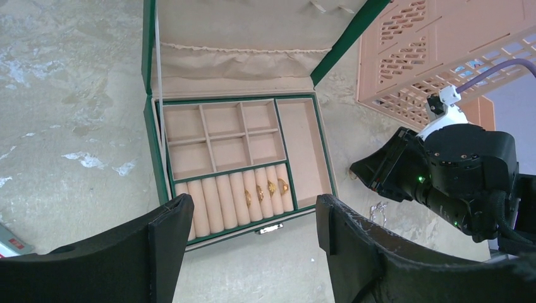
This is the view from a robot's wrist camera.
Explaining to a person looking back at the camera: is the box lid at column 250, row 47 on their right or left relative to the red label at column 14, row 241? Answer in JSON.
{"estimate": "left"}

Which vertical line of a 3x3 composition grid lies farther from the red label at column 14, row 241: right or left? Answer in JSON.
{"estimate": "right"}

